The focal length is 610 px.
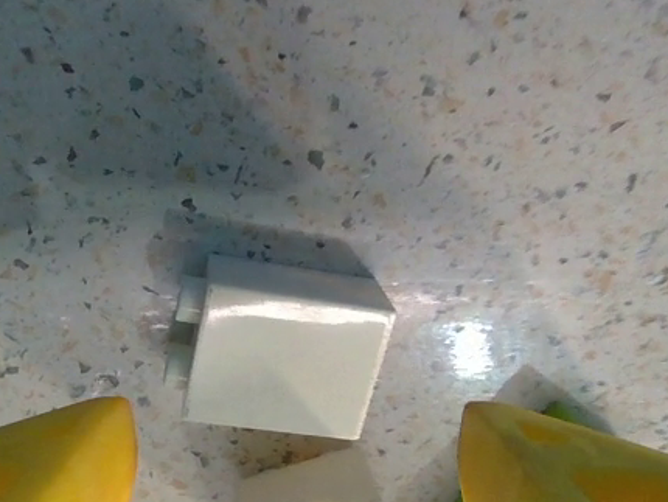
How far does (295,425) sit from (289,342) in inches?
0.81

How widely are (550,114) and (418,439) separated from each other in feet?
0.275

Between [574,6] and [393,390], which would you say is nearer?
[574,6]

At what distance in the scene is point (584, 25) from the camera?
0.125m

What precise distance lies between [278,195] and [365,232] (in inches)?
0.83

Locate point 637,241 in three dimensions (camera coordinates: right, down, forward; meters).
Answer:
(0.071, -0.002, 0.147)

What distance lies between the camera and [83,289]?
0.125m

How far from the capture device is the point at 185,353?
125mm

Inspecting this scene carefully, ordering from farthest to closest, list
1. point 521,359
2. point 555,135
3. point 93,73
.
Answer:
point 521,359
point 555,135
point 93,73

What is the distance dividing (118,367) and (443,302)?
75mm

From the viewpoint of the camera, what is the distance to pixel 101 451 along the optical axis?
78mm

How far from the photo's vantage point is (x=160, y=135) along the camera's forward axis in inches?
4.58

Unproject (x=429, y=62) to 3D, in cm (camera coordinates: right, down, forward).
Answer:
(1.9, -3.8, 12.2)

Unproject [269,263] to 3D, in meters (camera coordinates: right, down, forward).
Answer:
(-0.014, 0.003, 0.130)

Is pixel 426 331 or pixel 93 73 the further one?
pixel 426 331

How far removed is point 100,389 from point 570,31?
12.7cm

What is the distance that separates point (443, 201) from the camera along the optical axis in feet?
0.438

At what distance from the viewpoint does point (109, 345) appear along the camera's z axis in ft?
0.428

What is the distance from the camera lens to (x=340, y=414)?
0.426 feet

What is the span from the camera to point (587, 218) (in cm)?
14.2

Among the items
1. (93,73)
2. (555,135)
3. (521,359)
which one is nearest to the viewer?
(93,73)

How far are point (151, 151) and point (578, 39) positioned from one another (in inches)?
3.57
